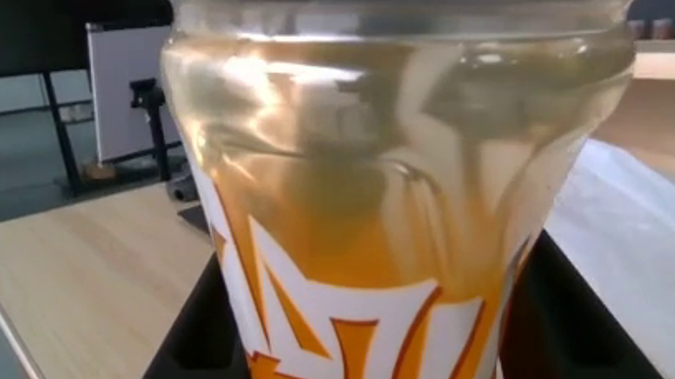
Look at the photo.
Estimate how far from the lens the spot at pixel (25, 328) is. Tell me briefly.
Looks like 0.441 metres.

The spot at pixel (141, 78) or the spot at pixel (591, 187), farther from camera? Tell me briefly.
Probably the spot at pixel (141, 78).

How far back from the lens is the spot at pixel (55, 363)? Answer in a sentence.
The spot at pixel (55, 363) sits about 0.391 metres away.

